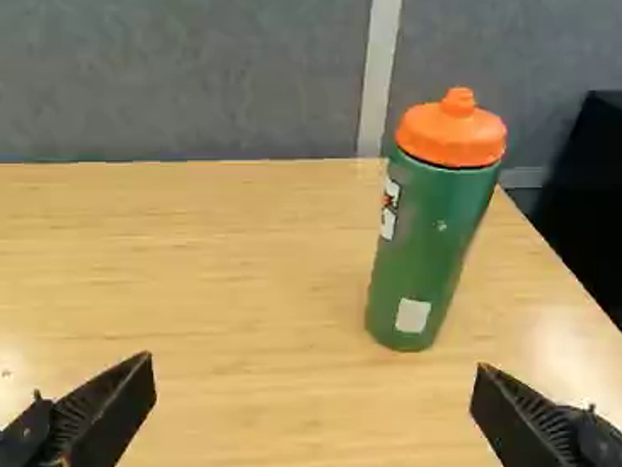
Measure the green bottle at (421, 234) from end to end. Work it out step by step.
Actual span ≈ 20.8 cm
Endpoints: (388, 345), (465, 89)
Apparent span = sqrt((465 - 388)^2 + (345 - 89)^2) = 267 px
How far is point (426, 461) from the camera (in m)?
0.289
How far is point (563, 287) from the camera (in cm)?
43.3
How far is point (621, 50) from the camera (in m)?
0.608
